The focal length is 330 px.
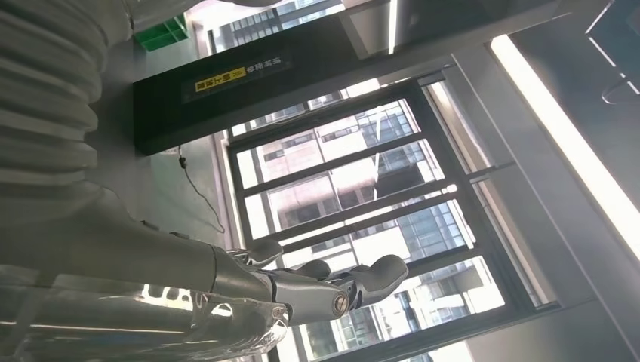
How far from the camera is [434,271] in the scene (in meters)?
2.740

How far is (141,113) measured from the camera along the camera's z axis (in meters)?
0.518

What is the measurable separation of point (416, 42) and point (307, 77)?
166 mm

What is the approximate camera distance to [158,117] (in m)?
0.508

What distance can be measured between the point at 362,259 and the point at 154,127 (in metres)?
2.634

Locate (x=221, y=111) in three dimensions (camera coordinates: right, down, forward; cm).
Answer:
(-14.7, -11.2, 48.8)

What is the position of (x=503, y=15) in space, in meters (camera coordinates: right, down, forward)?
(0.264, -0.244, 0.461)

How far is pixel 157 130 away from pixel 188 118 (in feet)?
0.177

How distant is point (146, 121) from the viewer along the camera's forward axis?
0.511 metres

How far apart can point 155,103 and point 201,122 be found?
9.5 cm

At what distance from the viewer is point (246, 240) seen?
3278mm

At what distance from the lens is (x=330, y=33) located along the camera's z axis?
50.8 cm

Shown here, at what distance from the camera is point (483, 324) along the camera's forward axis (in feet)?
8.135

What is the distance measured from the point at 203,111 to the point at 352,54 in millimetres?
241

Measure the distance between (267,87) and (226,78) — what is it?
7.1cm

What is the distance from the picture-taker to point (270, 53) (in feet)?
1.687

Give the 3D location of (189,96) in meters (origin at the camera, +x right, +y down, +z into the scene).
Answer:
(-0.202, -0.140, 0.507)

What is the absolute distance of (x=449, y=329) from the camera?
8.260ft
